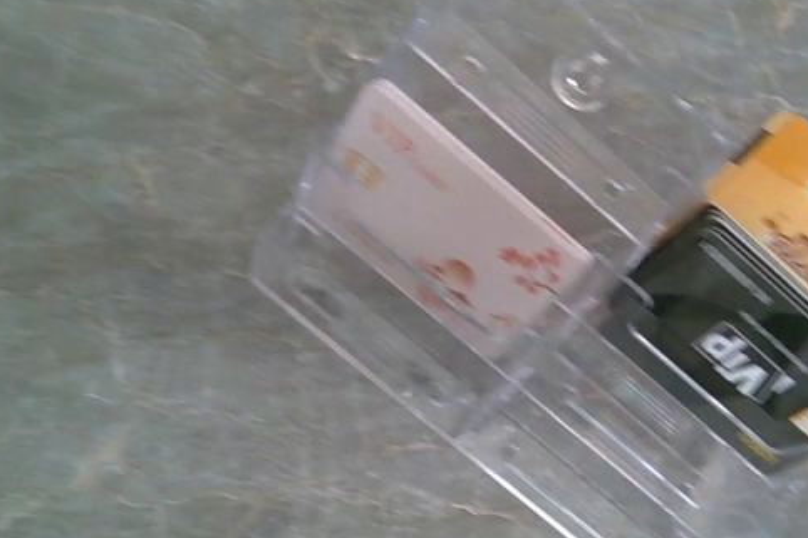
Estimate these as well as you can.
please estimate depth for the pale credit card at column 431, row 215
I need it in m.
0.214 m, roughly.
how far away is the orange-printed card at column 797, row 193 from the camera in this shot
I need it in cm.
19.8 cm.
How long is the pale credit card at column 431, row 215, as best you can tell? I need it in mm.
Best guess, 86 mm.
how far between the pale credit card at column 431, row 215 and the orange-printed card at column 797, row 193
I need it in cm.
Roughly 11.3 cm in a straight line.
